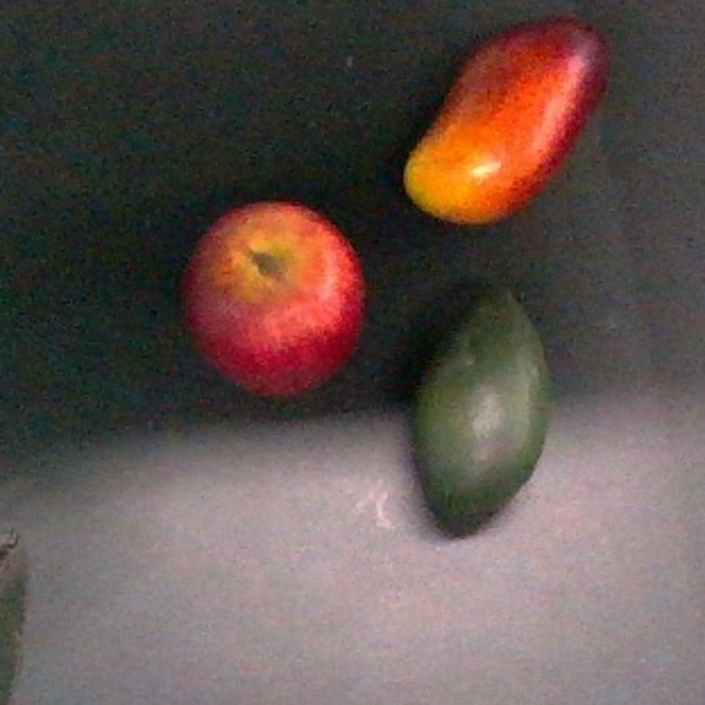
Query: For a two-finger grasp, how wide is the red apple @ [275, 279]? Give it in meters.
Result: about 0.074 m
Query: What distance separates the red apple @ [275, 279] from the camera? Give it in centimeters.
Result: about 36.0 cm
